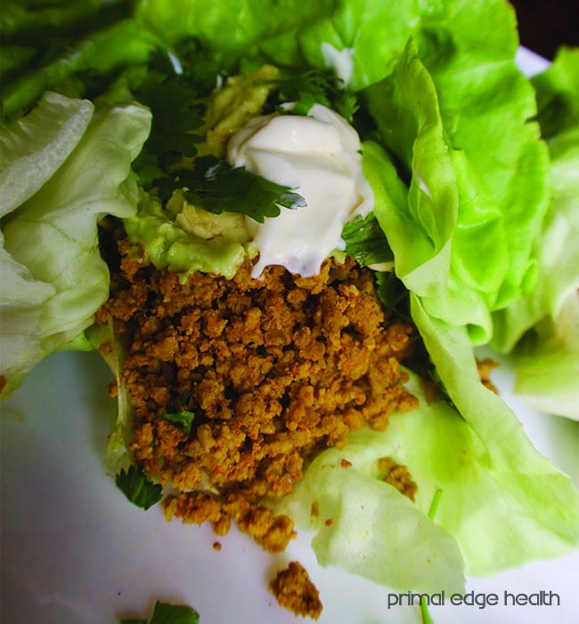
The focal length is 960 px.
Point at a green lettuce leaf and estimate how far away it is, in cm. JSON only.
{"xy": [460, 183], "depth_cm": 24.8}
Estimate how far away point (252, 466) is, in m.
0.24
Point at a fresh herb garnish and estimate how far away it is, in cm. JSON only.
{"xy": [228, 190], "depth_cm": 23.9}
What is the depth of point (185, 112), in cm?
25.8
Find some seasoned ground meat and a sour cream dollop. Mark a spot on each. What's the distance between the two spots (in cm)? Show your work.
Seasoned ground meat: pixel (250, 381), depth ≈ 23.8 cm
Sour cream dollop: pixel (307, 174), depth ≈ 24.0 cm
Difference across the image ≈ 5.4 cm
Depth difference = 24.0 - 23.8 = 0.2 cm
Total distance = √(difference across the image² + depth difference²) = √(5.4² + 0.2²) = 5.4 cm
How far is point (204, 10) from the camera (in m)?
0.27
